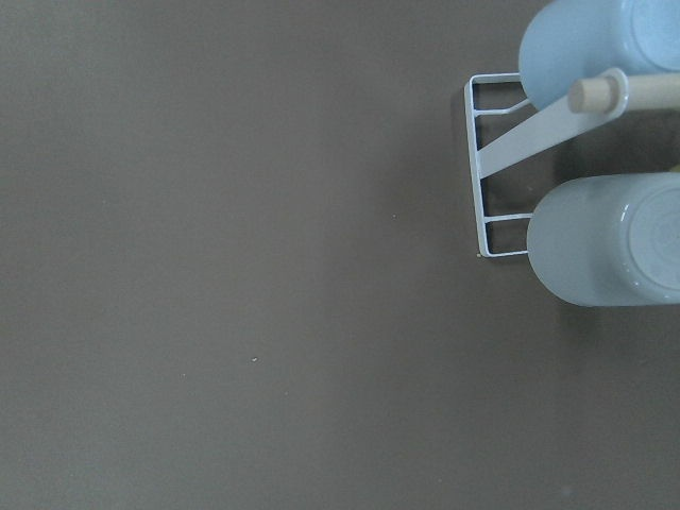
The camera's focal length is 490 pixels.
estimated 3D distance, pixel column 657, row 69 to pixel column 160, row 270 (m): 0.32
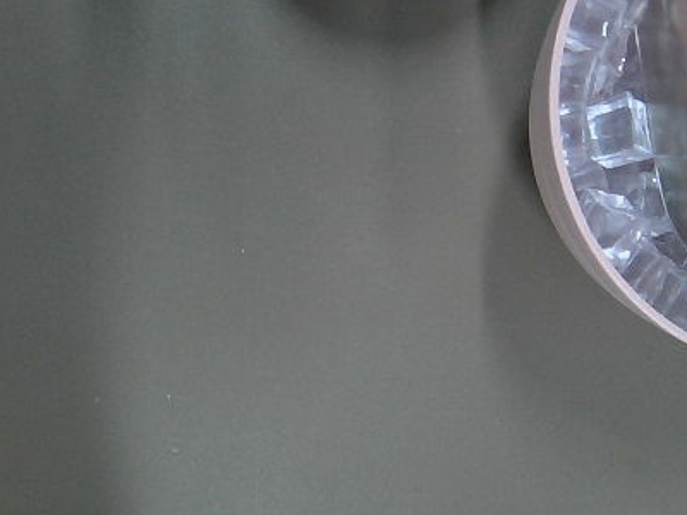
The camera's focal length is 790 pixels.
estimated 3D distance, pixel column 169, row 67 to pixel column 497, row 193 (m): 0.16
